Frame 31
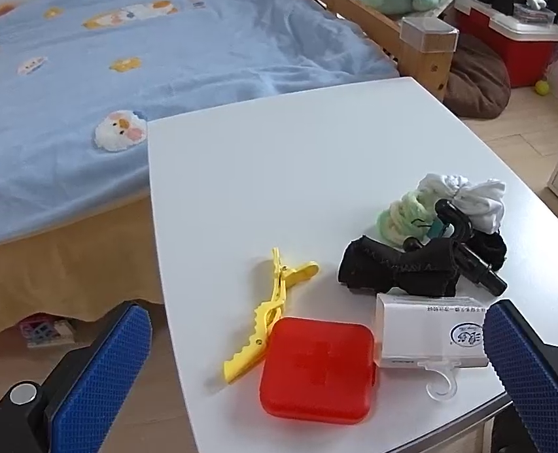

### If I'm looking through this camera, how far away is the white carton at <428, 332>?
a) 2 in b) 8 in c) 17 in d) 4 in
b)

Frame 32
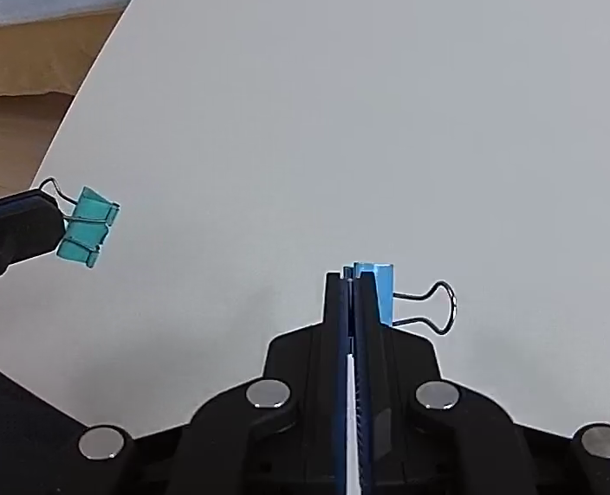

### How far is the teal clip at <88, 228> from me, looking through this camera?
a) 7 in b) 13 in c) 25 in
a)

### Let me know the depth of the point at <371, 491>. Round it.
3 in.

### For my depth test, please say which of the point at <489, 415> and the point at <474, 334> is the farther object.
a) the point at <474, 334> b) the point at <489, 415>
a)

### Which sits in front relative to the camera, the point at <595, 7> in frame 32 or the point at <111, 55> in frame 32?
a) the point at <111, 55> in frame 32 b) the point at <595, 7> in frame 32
b)

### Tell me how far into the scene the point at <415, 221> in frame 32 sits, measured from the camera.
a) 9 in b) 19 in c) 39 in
a)

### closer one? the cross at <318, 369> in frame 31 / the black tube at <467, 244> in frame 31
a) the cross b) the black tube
a)

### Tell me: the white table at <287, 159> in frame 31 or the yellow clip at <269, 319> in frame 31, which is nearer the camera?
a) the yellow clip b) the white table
a)

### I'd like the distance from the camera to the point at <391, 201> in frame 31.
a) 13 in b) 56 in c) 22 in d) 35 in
a)

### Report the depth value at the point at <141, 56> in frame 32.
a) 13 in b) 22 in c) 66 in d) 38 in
a)

